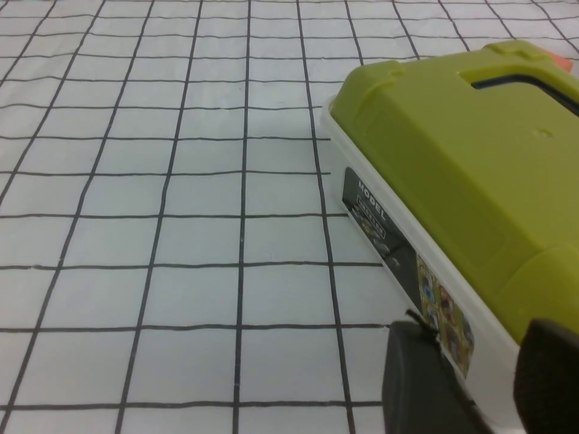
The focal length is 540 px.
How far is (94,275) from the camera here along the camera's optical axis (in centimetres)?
34.8

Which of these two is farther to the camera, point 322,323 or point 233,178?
point 233,178

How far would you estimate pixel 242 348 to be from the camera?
31.4 cm

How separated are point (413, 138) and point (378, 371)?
5.13 inches

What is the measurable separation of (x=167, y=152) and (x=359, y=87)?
19.6 cm

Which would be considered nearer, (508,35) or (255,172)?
(255,172)

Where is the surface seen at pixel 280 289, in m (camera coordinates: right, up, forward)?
(-0.006, -0.046, 0.347)

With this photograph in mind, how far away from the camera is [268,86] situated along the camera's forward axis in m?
0.53

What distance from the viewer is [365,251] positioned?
37.4cm

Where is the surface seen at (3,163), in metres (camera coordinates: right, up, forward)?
(-0.230, 0.043, 0.429)

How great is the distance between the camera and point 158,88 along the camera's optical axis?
20.50 inches

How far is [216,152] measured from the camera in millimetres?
450

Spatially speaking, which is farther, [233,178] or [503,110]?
[233,178]

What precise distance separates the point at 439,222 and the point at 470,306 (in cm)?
4.3

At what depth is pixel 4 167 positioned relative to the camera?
0.42m

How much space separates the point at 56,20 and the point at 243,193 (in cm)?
37.6

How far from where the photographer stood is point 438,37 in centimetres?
62.0

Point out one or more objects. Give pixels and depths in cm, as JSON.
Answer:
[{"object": "olive-green box", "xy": [488, 181], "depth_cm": 24.3}]
